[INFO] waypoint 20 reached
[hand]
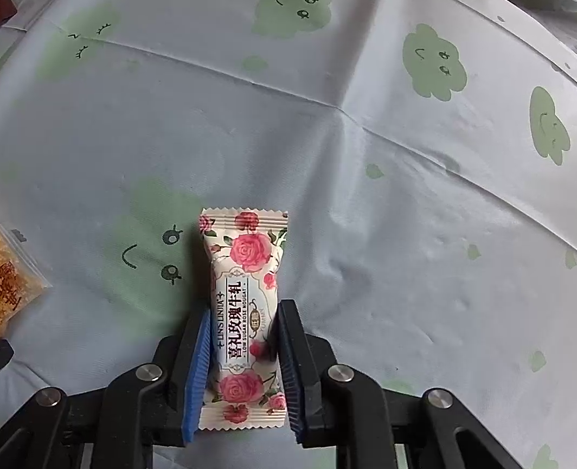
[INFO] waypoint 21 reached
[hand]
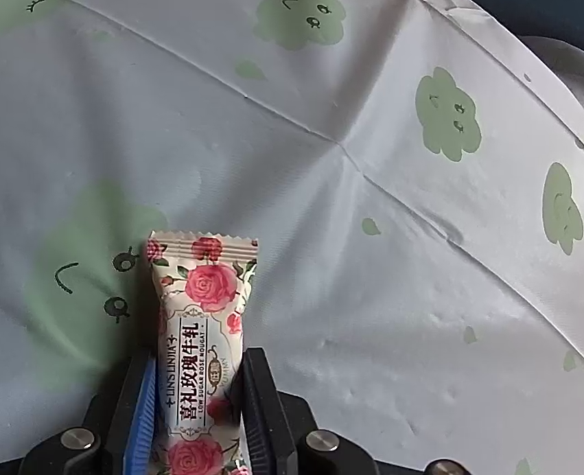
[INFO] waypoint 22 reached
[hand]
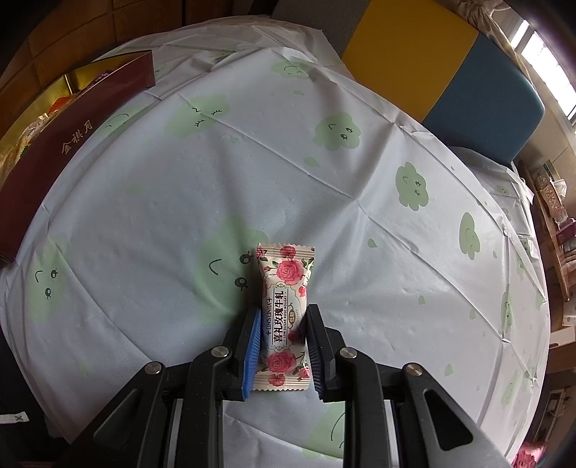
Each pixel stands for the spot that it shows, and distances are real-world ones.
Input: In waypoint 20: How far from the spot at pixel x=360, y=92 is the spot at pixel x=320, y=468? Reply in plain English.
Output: The Euclidean distance from the spot at pixel x=320, y=468 to the spot at pixel x=360, y=92 measures 0.173 m.
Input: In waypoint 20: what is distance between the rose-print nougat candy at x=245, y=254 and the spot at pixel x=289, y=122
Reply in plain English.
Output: The distance of the rose-print nougat candy at x=245, y=254 from the spot at pixel x=289, y=122 is about 0.067 m.
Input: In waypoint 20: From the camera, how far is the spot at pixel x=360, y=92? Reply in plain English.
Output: The camera sees the spot at pixel x=360, y=92 at a depth of 0.157 m.
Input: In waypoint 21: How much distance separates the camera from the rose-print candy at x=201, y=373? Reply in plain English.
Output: The camera sees the rose-print candy at x=201, y=373 at a depth of 0.108 m.
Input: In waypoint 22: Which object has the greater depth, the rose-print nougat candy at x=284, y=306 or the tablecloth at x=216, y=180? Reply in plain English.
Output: Measured from the camera, the farther of the rose-print nougat candy at x=284, y=306 and the tablecloth at x=216, y=180 is the tablecloth.
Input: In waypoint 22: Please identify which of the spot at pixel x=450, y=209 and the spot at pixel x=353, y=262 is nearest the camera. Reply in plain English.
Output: Out of the spot at pixel x=450, y=209 and the spot at pixel x=353, y=262, closest to the camera is the spot at pixel x=353, y=262.
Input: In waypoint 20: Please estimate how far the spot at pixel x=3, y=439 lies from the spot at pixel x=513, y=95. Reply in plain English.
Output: The spot at pixel x=3, y=439 and the spot at pixel x=513, y=95 sit about 0.288 m from each other.
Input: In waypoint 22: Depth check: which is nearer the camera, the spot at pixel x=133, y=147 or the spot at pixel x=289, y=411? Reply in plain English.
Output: Between the spot at pixel x=133, y=147 and the spot at pixel x=289, y=411, the one more in the foreground is the spot at pixel x=289, y=411.
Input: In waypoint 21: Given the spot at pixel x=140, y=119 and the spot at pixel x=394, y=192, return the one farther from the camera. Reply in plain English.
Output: Of the spot at pixel x=140, y=119 and the spot at pixel x=394, y=192, the more distant from the viewpoint is the spot at pixel x=394, y=192.
